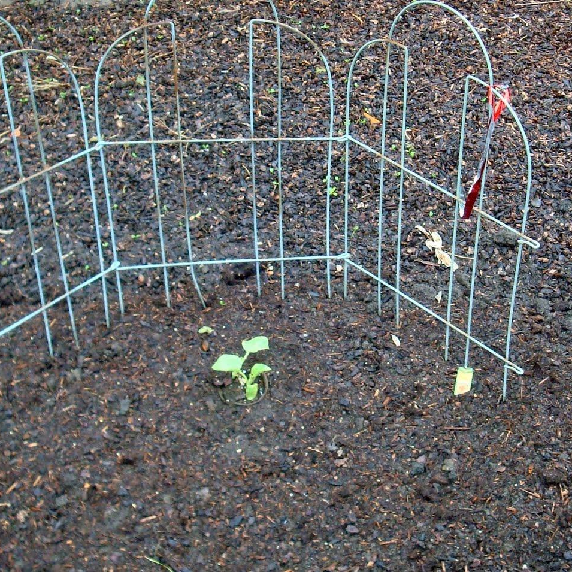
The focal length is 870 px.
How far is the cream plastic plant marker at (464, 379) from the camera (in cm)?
327.3
